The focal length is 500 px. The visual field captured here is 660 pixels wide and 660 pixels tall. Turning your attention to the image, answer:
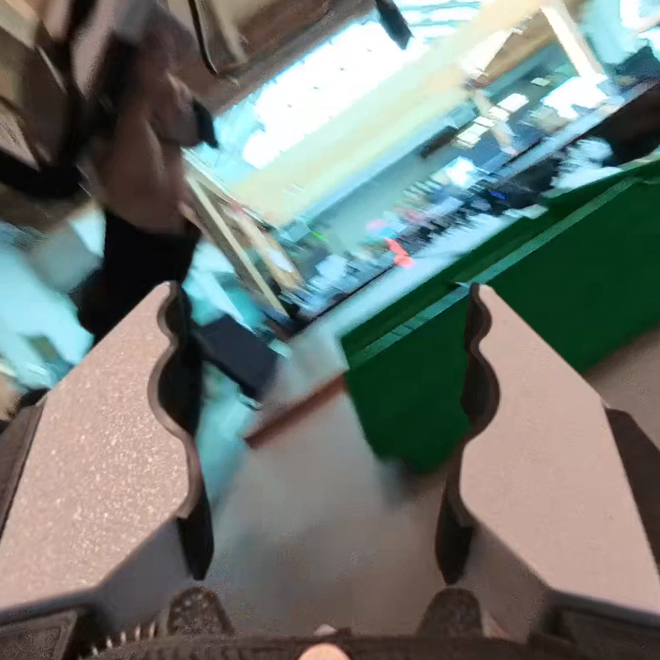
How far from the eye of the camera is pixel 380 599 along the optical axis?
0.922 feet

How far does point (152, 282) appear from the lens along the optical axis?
37.5 cm

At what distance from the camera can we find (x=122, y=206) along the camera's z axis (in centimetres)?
34.8

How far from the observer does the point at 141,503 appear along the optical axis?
71mm

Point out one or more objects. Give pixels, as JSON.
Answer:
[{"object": "green bin", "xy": [556, 330]}]

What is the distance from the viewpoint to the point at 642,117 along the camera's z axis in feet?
10.722

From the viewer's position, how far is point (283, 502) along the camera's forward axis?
512mm

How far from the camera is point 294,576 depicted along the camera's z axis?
0.363 m

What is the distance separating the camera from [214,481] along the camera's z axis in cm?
296.3
